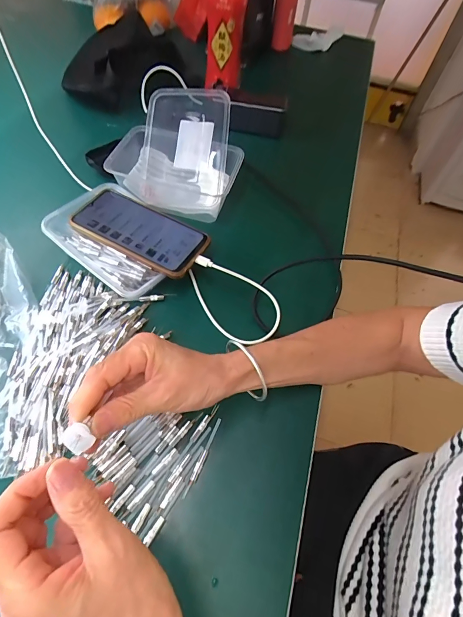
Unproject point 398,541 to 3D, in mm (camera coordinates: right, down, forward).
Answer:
(153, 214, 318)

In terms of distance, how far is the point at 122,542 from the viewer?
0.187 meters

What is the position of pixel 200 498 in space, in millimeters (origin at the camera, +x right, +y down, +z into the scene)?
(-28, 168, 308)

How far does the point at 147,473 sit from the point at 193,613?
0.108m

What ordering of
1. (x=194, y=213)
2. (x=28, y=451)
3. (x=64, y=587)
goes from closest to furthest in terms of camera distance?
(x=64, y=587), (x=28, y=451), (x=194, y=213)

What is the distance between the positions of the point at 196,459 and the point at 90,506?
14.5cm

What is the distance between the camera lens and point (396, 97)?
2228 millimetres

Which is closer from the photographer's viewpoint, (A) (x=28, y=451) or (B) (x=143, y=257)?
(A) (x=28, y=451)

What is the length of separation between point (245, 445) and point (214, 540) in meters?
0.081

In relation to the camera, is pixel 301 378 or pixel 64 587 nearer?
pixel 64 587

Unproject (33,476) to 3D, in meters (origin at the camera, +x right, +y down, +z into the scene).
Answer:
(-0.113, 0.096, 0.197)

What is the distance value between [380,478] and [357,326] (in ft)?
0.691

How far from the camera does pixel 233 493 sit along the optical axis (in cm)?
31.3

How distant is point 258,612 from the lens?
0.272 metres

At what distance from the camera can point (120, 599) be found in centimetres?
17.5

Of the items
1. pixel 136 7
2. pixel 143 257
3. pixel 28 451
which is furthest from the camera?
pixel 136 7

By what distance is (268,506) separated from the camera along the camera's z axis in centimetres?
31.0

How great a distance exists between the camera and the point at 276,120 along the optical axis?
64.2 cm

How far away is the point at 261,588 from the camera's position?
281mm

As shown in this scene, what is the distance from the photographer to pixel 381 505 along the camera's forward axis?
0.400 metres

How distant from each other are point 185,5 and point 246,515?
1.035 metres

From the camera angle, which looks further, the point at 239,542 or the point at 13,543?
the point at 239,542

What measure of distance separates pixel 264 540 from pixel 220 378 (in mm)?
149
